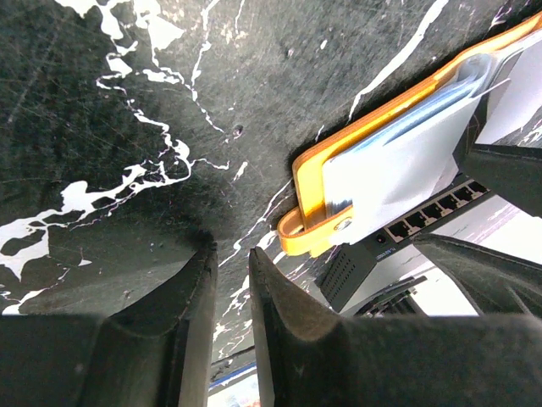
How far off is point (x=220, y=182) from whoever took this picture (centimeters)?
roughly 12 centimeters
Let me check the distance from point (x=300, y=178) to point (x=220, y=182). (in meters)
roughly 0.03 meters
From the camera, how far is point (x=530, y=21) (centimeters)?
roughly 14 centimeters
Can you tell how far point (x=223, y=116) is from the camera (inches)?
roughly 4 inches
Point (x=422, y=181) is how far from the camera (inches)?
roughly 7 inches
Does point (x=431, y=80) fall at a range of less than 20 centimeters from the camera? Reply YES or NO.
YES
